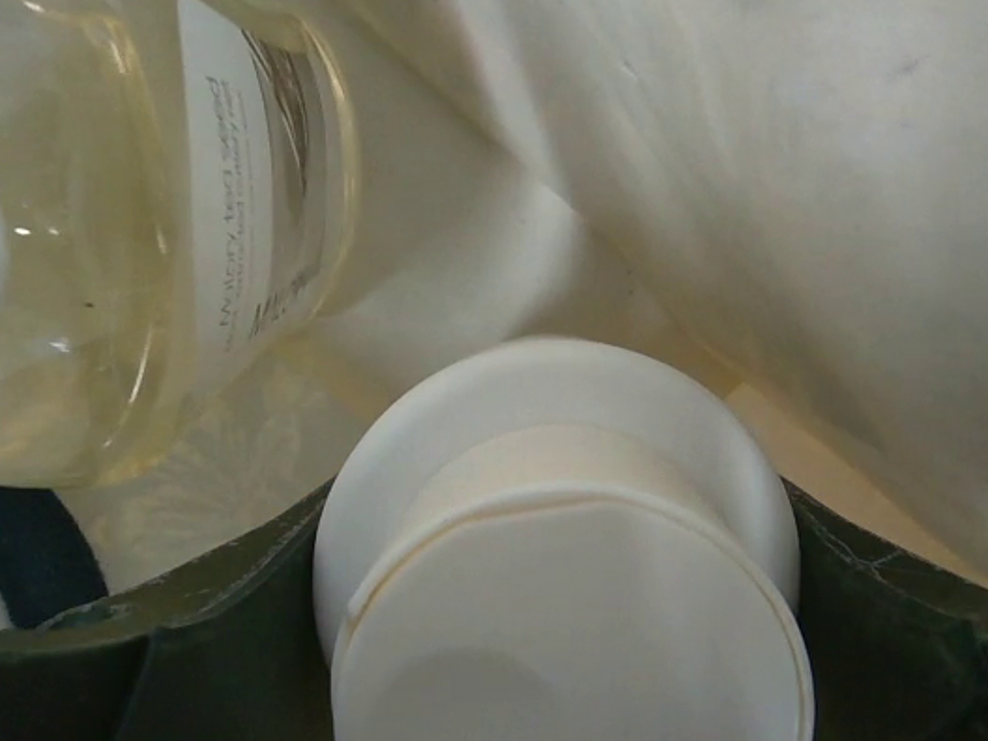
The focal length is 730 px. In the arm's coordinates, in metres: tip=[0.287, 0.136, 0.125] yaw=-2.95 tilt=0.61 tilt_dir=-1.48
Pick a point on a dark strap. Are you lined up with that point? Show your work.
Dark strap: pixel (36, 552)
Where the gripper would land if it went straight down: (561, 487)
Error right in the picture ≈ -0.101 m
Error up in the picture ≈ -0.008 m
Picture right, in the arm's axes = (cos(yaw), sin(yaw)) = (cos(-2.95), sin(-2.95)) = (-0.982, -0.190)
Picture up, in the arm's axes = (-sin(yaw), cos(yaw)) = (0.190, -0.982)
Move = error right × picture right + error up × picture up = -0.101 × (-0.982, -0.190) + (-0.008) × (0.190, -0.982) = (0.098, 0.027) m
Target = tip + move = (0.287, 0.136) + (0.098, 0.027) = (0.385, 0.163) m
Length of the move = √(0.098² + 0.027²) = 0.102 m
Lined up (within 0.02 m)? 0.102 ≥ 0.02, so no
